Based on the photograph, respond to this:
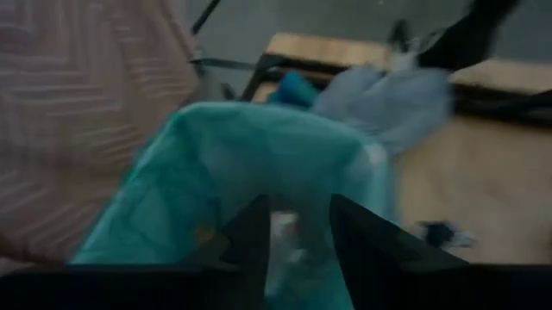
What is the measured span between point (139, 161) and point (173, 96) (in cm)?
119.7

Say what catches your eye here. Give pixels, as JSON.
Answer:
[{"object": "pale scrap", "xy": [285, 227]}]

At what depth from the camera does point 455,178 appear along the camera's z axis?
49.5 centimetres

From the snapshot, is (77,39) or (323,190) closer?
(323,190)

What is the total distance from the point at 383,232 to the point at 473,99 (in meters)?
0.631

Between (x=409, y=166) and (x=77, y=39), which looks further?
(x=77, y=39)

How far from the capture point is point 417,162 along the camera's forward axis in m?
0.519

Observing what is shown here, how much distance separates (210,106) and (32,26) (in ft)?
2.679

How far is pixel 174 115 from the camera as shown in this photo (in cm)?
24.1

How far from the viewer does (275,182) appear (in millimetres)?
280

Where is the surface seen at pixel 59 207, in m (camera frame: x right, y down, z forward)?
(-0.688, 0.160, 0.871)

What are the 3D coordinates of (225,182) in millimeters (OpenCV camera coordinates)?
(-52, 25, 280)

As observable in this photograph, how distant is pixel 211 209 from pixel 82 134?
874 mm

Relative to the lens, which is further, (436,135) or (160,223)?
(436,135)

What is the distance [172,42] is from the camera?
122.1 centimetres

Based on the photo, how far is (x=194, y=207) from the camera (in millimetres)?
264

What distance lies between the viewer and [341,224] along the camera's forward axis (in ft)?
0.296

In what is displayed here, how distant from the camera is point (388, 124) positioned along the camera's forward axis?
0.475 m
